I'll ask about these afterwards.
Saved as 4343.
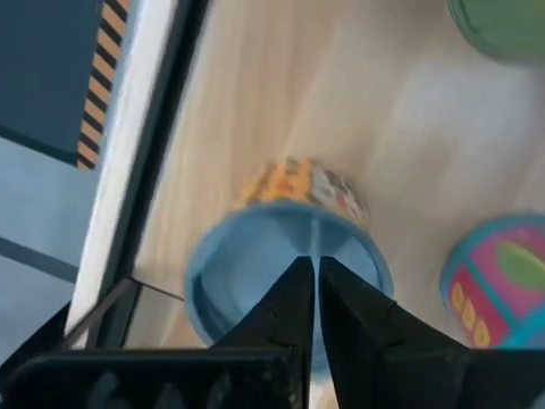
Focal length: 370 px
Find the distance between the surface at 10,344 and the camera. 143.5 cm
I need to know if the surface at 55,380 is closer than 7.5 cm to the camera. Yes
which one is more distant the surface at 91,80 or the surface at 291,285 The surface at 91,80
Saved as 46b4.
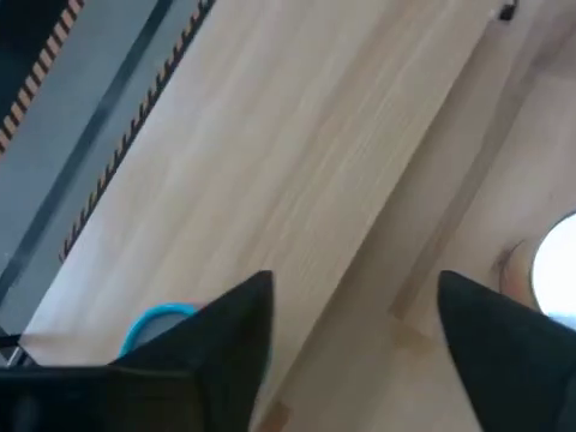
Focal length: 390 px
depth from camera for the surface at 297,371 27.6 cm
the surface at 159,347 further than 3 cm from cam Yes
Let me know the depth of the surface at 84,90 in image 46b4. 157.9 cm
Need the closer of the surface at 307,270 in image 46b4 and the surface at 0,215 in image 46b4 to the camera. The surface at 307,270 in image 46b4
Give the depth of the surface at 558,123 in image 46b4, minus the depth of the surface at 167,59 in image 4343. 7.1 cm
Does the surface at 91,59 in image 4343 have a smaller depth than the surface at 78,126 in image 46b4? Yes
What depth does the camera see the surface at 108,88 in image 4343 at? 102.8 cm
